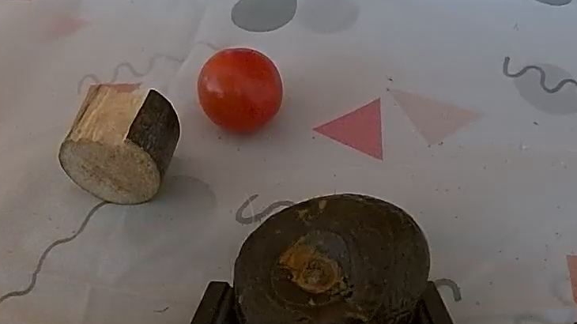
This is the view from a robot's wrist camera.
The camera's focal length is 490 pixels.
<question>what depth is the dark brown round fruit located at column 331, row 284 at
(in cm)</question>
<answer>10.4 centimetres</answer>
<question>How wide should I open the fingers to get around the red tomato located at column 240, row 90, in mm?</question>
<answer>29 millimetres</answer>
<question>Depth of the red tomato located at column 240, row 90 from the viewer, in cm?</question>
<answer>15.7 centimetres</answer>
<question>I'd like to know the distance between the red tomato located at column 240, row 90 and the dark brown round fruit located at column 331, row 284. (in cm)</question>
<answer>7.8 centimetres</answer>
